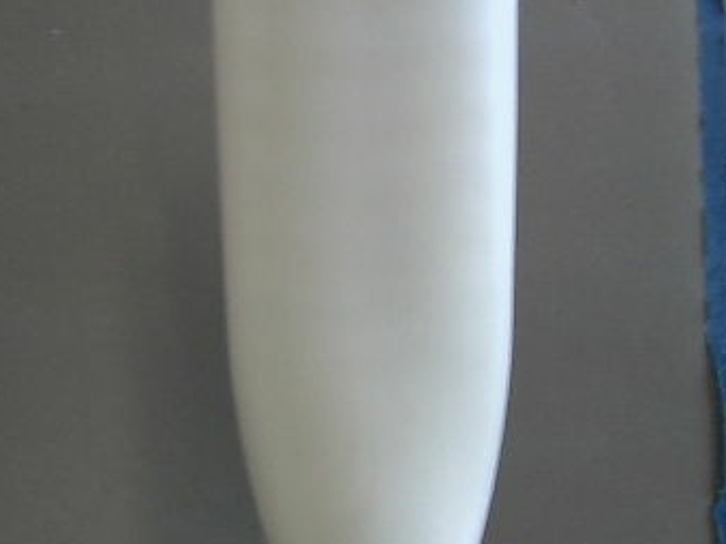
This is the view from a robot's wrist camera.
Query: What is the distance between the camera and the spot at 165,373? In centimetres, please.
Result: approximately 36.4 cm
Query: Give me the depth of the spot at 41,108. In centimetres, please.
Result: approximately 34.2 cm
Query: Depth check: which is nearer the camera, the spot at 412,236 or the spot at 613,31?
Result: the spot at 412,236
Query: Compute the depth difference, the spot at 155,348 minus the spot at 465,305. In centimetres, please.
Result: approximately 25.0 cm
Query: Give me the depth of the spot at 202,58. In centimetres, please.
Result: approximately 34.3 cm
